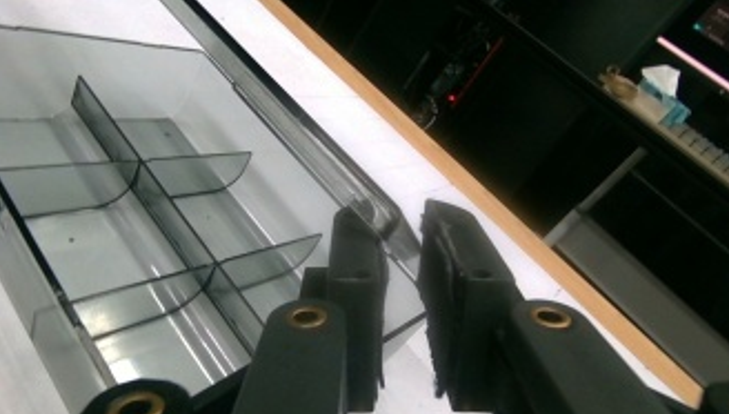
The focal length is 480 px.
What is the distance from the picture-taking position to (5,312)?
152 mm

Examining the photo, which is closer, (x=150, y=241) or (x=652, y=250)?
(x=150, y=241)

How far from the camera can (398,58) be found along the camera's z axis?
5.175 ft

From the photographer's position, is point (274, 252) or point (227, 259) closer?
point (227, 259)

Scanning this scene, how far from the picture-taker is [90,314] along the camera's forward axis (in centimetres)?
15.3

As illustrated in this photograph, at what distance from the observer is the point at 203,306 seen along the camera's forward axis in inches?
7.40

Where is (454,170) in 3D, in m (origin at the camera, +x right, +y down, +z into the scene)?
(0.091, -0.037, 0.493)

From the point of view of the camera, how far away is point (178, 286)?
0.559 ft

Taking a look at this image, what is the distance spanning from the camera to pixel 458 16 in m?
1.771

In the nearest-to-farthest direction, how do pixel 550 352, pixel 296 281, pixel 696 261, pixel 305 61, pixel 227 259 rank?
pixel 550 352, pixel 227 259, pixel 296 281, pixel 305 61, pixel 696 261

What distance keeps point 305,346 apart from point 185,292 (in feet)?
0.424

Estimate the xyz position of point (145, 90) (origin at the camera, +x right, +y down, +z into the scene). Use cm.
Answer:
(-11.3, -6.0, 25.0)

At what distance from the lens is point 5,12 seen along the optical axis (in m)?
0.274

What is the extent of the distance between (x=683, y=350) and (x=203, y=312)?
1709mm

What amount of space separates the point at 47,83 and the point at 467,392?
22.4 cm

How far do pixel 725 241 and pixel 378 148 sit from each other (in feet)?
4.632

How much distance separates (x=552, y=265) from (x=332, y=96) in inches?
9.83

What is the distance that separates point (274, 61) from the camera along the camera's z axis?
416mm

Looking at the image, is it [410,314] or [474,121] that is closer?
[410,314]

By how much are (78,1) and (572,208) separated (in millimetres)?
1540

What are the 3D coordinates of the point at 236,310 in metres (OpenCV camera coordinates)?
(-0.048, 0.039, 0.178)

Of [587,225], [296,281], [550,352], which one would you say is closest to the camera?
[550,352]

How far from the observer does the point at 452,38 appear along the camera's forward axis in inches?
72.06
